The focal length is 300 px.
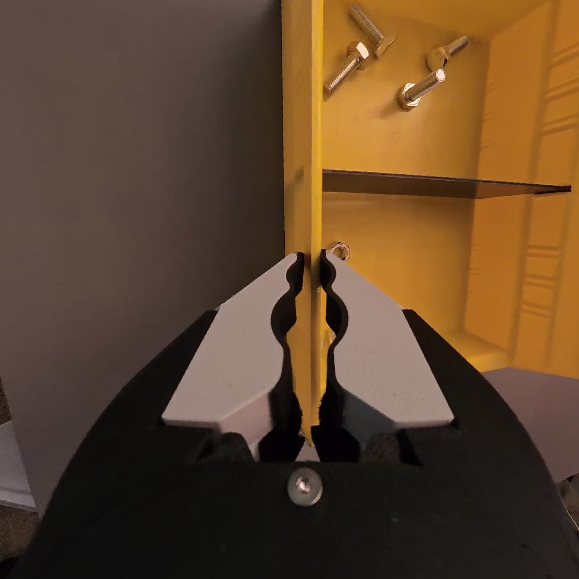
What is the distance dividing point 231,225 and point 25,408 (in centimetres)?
17.6

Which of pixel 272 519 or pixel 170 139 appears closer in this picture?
pixel 272 519

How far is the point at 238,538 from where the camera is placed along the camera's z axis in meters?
0.047

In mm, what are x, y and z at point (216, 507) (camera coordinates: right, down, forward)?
(-11, 35, 50)

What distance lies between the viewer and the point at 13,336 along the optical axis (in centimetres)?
19.9

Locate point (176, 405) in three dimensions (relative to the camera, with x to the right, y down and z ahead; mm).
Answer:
(-25, 26, 71)

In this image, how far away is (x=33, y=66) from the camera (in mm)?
175

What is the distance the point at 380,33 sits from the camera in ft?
0.667

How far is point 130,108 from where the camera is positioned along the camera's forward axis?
189mm

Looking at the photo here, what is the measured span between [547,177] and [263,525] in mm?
282

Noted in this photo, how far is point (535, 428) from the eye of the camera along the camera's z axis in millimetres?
349

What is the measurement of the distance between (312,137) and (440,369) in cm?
10.3

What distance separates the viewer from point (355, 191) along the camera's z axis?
22.5cm

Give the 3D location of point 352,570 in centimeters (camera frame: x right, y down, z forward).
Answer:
(0.9, 3.9, 4.2)

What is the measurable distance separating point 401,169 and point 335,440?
0.740ft

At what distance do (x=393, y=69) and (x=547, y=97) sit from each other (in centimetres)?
11.6

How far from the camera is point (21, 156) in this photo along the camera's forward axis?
18.2 cm

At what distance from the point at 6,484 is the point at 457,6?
2.088 feet

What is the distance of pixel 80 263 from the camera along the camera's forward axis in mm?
199
